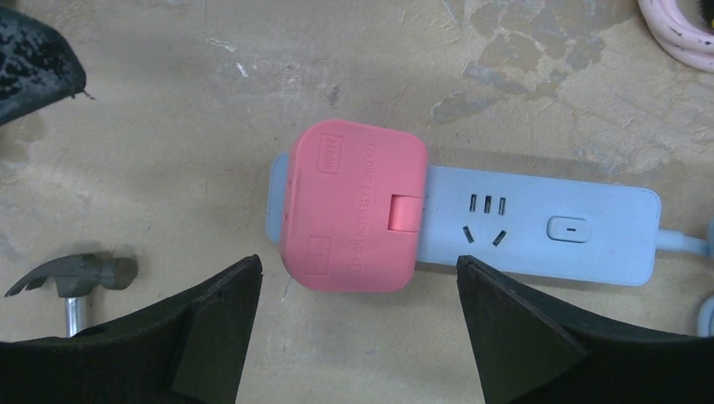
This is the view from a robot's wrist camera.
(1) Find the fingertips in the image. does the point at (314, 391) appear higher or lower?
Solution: lower
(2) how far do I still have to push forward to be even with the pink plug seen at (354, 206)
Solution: 12 mm
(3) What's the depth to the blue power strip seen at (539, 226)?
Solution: 159 mm
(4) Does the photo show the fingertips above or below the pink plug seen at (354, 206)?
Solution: below
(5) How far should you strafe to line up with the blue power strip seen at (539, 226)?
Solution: right by 78 mm
